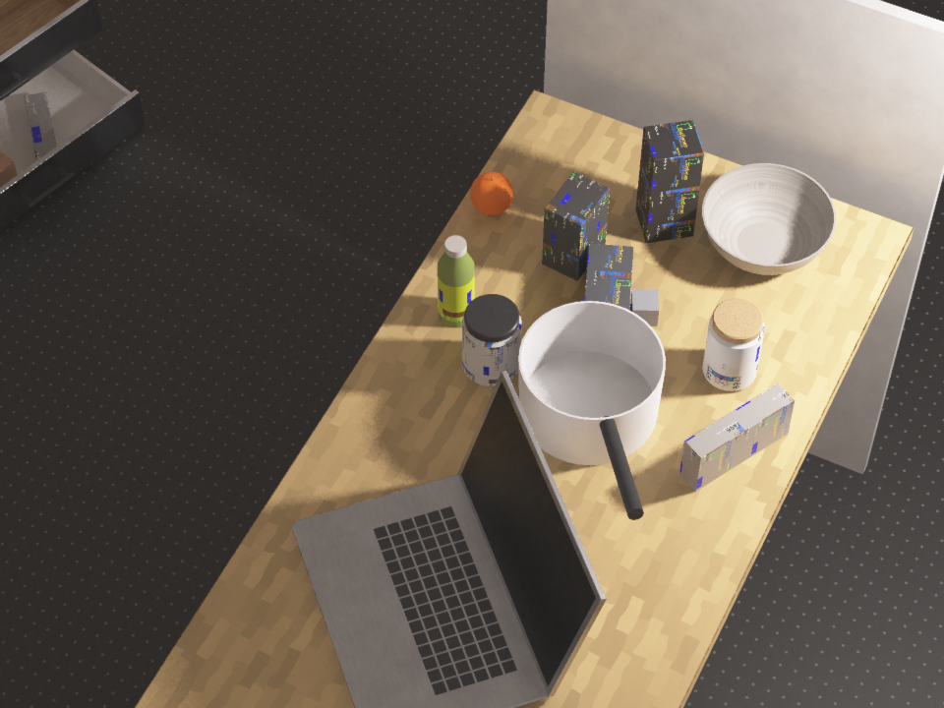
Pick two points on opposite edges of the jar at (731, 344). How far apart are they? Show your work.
Physical size ~ 7.4 cm
Opposite edges: (707, 340), (760, 349)
Size in the image = sqrt((760 - 707)**2 + (349 - 340)**2) = 54 px
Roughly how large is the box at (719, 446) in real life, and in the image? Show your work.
Physical size ~ 18.3 cm
Opposite edges: (679, 472), (793, 401)
Size in the image = sqrt((793 - 679)**2 + (472 - 401)**2) = 134 px
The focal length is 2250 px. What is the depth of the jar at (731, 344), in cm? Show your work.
Depth = focal length * physical size / size in the image = 2250 * 7.4 / 54 = 308.3 cm
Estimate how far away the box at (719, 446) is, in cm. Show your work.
Depth = focal length * physical size / size in the image = 2250 * 18.3 / 134 = 307.3 cm
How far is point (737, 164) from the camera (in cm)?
342.4
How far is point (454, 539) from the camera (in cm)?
301.5
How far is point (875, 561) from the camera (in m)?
3.88
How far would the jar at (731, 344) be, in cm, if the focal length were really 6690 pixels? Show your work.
Depth = focal length * physical size / size in the image = 6690 * 7.4 / 54 = 916.8 cm
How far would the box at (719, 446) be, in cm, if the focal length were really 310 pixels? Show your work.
Depth = focal length * physical size / size in the image = 310 * 18.3 / 134 = 42.3 cm
